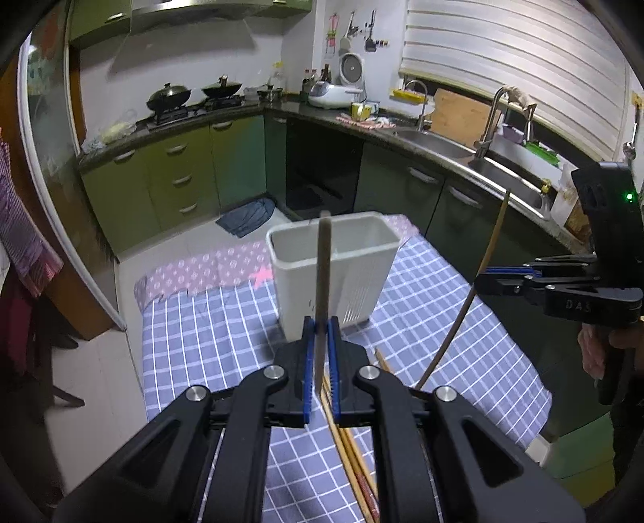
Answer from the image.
Depth reading at the point at <394, 399>? Report lengths in meters.

Approx. 0.064 meters

Roughly how far is the point at <285, 259> from the point at <459, 436> in the actual scene? Report lengths in meters.

Approx. 0.259 meters

What distance separates the point at <141, 111> from the point at <428, 224>? Report lengths in meters.

Approx. 2.026 meters

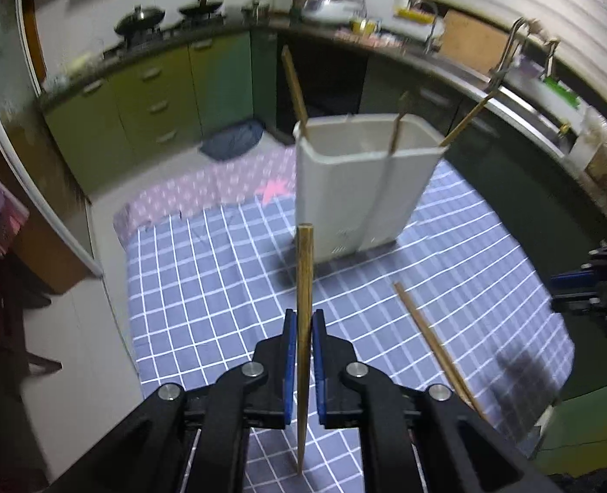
Depth reading at the point at <132, 387>? Report lengths in meters.

Approx. 0.782 meters

Roughly how far is the point at <313, 188> from the point at <315, 66> in the actual scene? Report lengths in meters.

Approx. 1.144 meters

What distance separates the point at <400, 68> from the point at <226, 321>? Report lengths in meters.

Approx. 0.952 meters

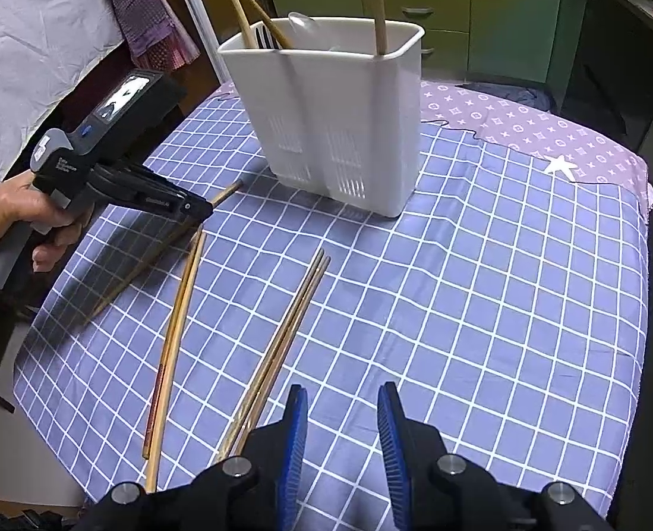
Depth reading at the point at <360, 345>? Report lengths in meters.

Approx. 0.259 meters

Roughly how far is the point at <193, 264> from the point at <49, 192> in the actual scene? Report lengths in meters.

Approx. 0.155 meters

What distance separates the point at <372, 40> from the point at <236, 45>? Report lengths in meters.

Approx. 0.106 meters

